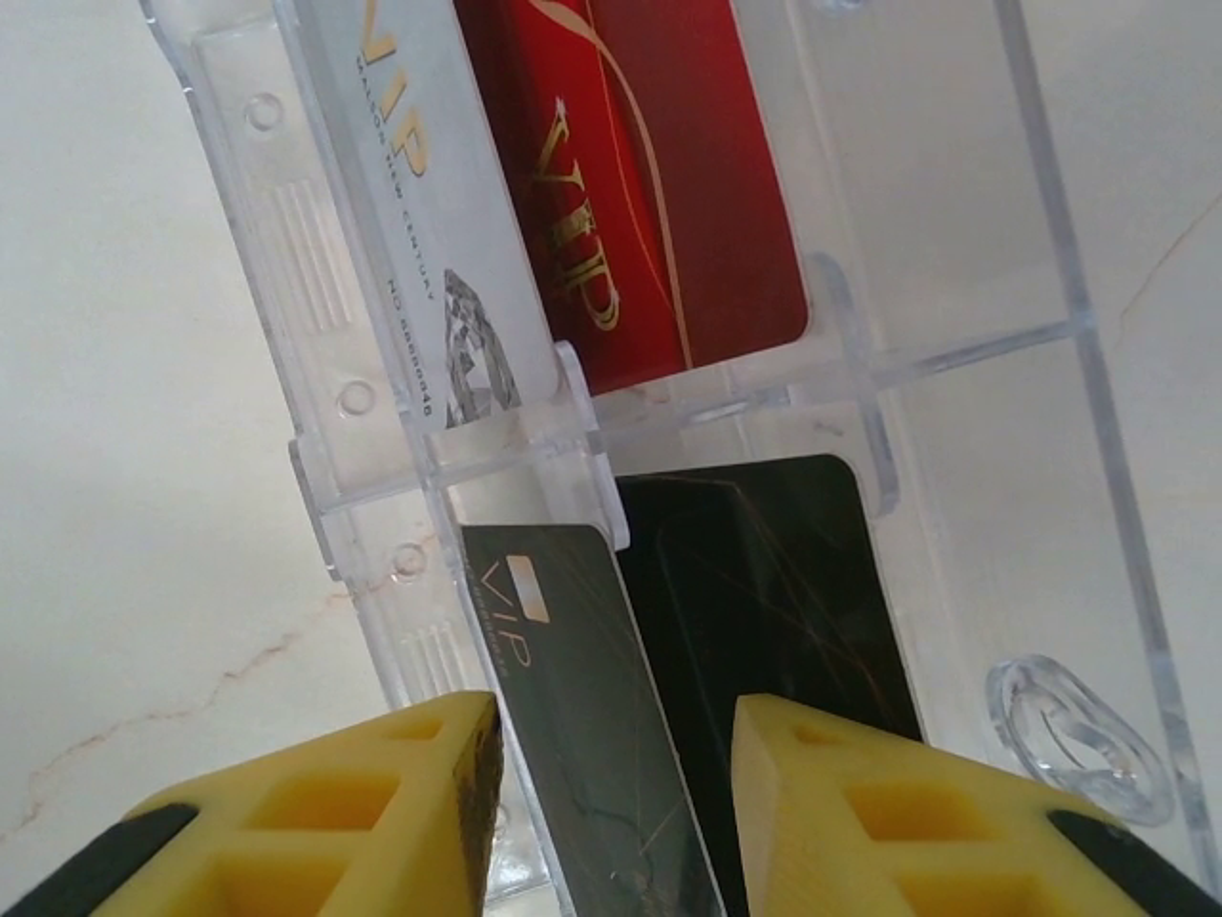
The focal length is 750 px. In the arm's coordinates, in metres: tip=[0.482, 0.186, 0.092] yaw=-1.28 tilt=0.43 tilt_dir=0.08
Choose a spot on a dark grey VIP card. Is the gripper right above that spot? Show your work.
Dark grey VIP card: at (583, 707)
Spot straight below the gripper: (618, 726)
Error right in the picture ≈ -0.004 m
Error up in the picture ≈ -0.001 m
Picture right, in the arm's axes = (cos(yaw), sin(yaw)) = (cos(-1.28), sin(-1.28)) = (0.287, -0.958)
Picture up, in the arm's axes = (-sin(yaw), cos(yaw)) = (0.958, 0.287)
Move = error right × picture right + error up × picture up = -0.004 × (0.287, -0.958) + (-0.001) × (0.958, 0.287) = (-0.002, 0.004) m
Goal = tip + move = (0.482, 0.186) + (-0.002, 0.004) = (0.480, 0.190) m
Length of the move = √((-0.002)² + 0.004²) = 0.004 m
Lined up (within 0.02 m)? 0.004 < 0.02, so yes
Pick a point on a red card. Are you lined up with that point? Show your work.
Red card: at (640, 191)
Spot straight below the gripper: (618, 726)
Error right in the picture ≈ 0.001 m
Error up in the picture ≈ 0.064 m
Picture right, in the arm's axes = (cos(yaw), sin(yaw)) = (cos(-1.28), sin(-1.28)) = (0.287, -0.958)
Picture up, in the arm's axes = (-sin(yaw), cos(yaw)) = (0.958, 0.287)
Move = error right × picture right + error up × picture up = 0.001 × (0.287, -0.958) + 0.064 × (0.958, 0.287) = (0.062, 0.017) m
Goal = tip + move = (0.482, 0.186) + (0.062, 0.017) = (0.544, 0.203) m
Length of the move = √(0.062² + 0.017²) = 0.064 m
Lined up (within 0.02 m)? 0.064 ≥ 0.02, so no
